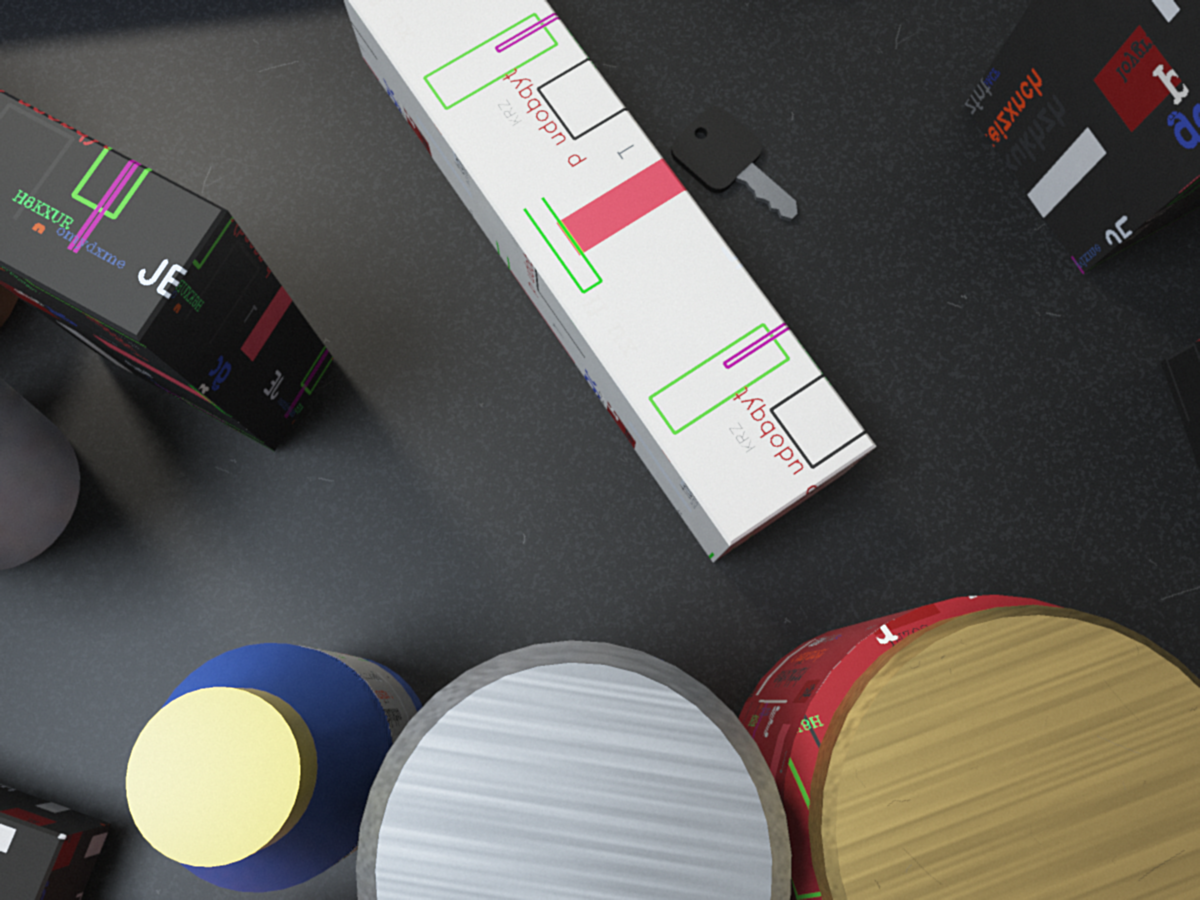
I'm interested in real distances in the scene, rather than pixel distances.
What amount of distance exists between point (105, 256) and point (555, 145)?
0.403 feet

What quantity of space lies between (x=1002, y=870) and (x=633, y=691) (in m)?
0.07

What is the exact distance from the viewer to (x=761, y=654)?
299 mm

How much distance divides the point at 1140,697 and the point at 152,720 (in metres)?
0.17

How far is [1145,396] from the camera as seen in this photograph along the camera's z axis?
1.041 ft

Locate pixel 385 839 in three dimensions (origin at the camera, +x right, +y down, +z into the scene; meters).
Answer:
(-0.036, 0.065, 0.182)

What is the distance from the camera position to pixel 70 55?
335mm

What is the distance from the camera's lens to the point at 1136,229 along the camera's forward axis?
0.966ft

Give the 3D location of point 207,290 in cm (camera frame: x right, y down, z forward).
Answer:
(-8.2, -3.3, 22.8)

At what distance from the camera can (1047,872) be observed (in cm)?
18.5

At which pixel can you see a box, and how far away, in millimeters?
(150, 277), 215 millimeters

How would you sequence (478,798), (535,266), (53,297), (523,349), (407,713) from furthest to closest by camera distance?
(523,349) > (535,266) > (407,713) > (53,297) > (478,798)

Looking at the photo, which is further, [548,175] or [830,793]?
[548,175]

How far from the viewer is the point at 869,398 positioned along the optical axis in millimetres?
316

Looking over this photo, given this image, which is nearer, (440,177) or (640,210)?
(640,210)

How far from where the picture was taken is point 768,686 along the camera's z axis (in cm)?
27.1

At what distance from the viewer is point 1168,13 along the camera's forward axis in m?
0.25

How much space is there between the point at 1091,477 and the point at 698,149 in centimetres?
14.9
